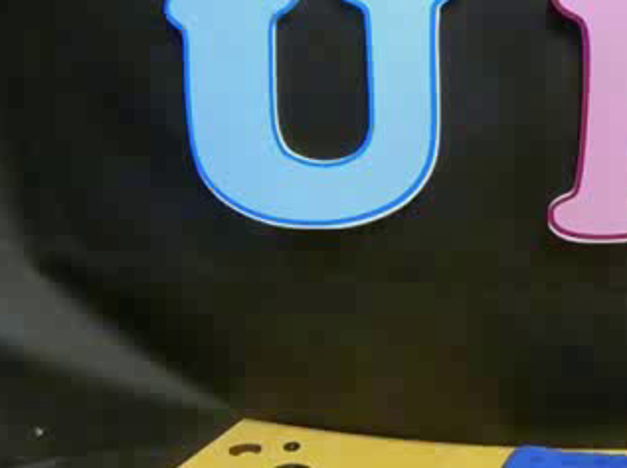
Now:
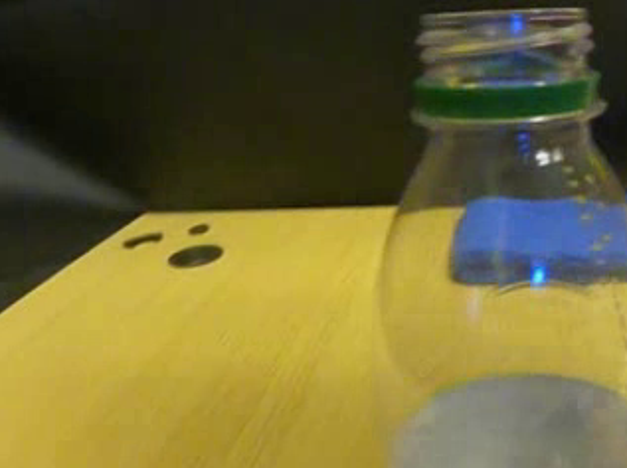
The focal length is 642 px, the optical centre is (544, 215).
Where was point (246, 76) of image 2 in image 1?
[338, 344]
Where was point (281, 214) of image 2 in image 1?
[356, 440]
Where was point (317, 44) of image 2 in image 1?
[396, 329]
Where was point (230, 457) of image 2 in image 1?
out of view
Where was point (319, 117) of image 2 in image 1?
[396, 380]
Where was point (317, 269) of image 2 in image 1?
out of view
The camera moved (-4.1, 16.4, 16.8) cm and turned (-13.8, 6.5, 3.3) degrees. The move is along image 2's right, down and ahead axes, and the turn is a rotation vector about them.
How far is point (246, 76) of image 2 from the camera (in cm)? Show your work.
Match in image 1: (338, 344)
Lens distortion: too large to triangulate
Depth ~ 54.0 cm
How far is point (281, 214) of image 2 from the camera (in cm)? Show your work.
Match in image 1: (356, 440)
Lens distortion: too large to triangulate
Depth ~ 63.7 cm
